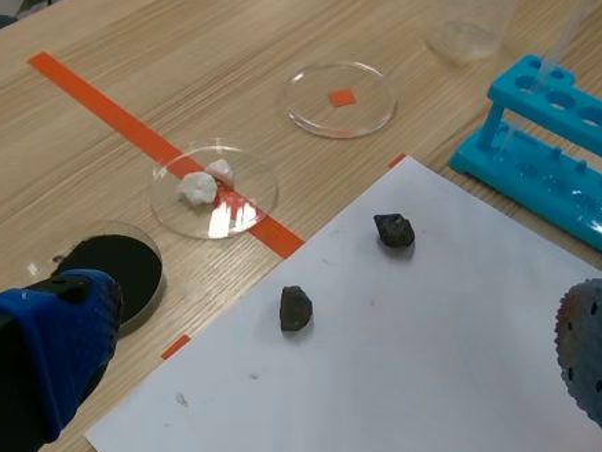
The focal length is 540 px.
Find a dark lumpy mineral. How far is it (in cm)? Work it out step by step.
Location: (295, 307)
Endpoints: (296, 285), (296, 331)
Apparent span = 331 - 285 = 46 px
True span ≈ 2.7 cm
Depth = focal length · true span / apparent span = 540 · 2.7 / 46 = 31.7 cm
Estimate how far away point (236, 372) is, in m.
0.312
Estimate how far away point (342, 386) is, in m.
0.307
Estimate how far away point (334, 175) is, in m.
0.397
